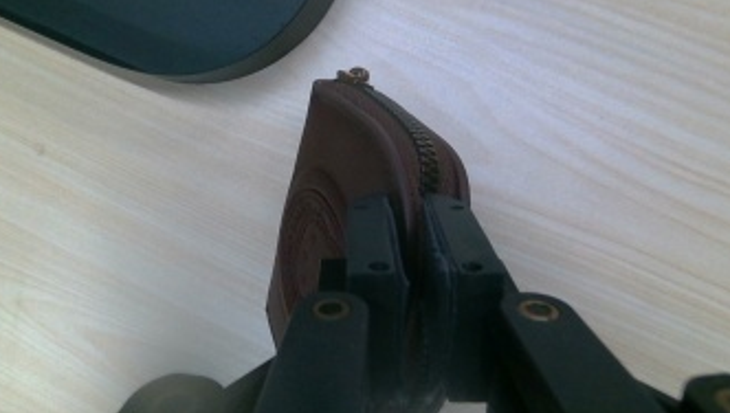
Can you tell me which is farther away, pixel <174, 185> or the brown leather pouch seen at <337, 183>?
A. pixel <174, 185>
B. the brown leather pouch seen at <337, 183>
A
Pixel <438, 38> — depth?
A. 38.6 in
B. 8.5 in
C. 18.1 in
B
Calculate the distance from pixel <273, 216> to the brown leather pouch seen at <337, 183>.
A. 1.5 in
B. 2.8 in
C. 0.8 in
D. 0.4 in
B
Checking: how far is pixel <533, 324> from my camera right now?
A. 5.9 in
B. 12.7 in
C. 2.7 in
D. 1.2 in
C
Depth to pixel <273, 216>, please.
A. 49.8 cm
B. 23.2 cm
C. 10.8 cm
B
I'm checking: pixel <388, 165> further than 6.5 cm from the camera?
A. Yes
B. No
A
